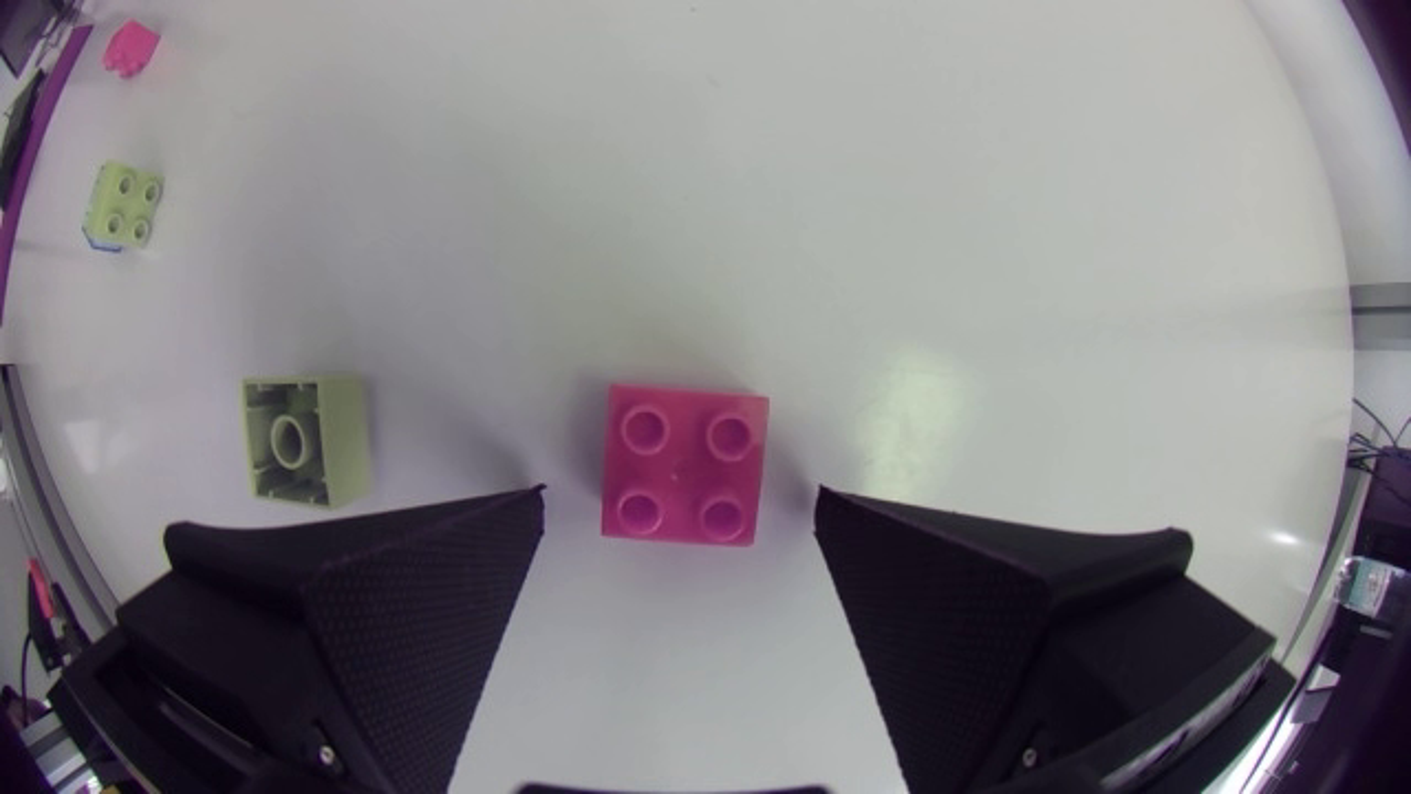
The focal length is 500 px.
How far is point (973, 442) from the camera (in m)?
0.118
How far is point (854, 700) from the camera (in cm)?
12.0
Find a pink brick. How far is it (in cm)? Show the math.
Position in the image: (686, 462)
Endpoints: (604, 460), (761, 471)
Apparent size = sqrt((761 - 604)**2 + (471 - 460)**2) = 157 px
Real size ~ 3.1 cm
Depth = focal length * real size / apparent size = 500 * 3.1 / 157 = 9.9 cm
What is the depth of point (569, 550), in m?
0.117
